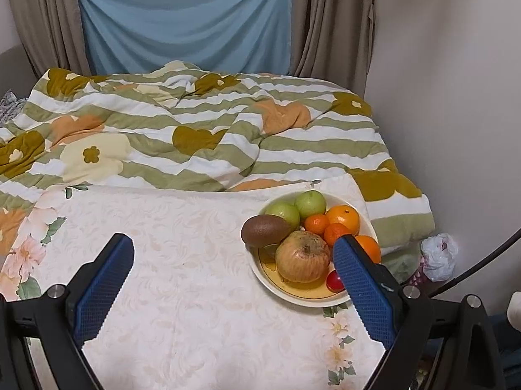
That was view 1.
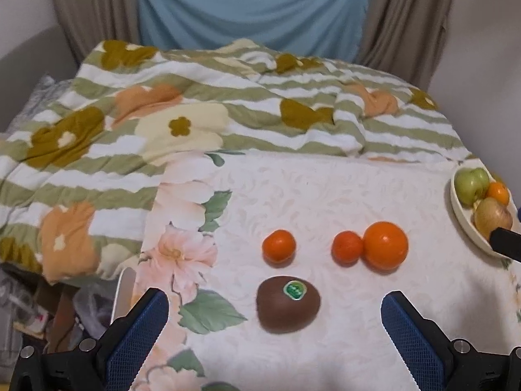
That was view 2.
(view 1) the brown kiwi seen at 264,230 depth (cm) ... 31.0
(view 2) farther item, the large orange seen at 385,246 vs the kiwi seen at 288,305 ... large orange
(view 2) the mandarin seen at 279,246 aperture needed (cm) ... 3.8
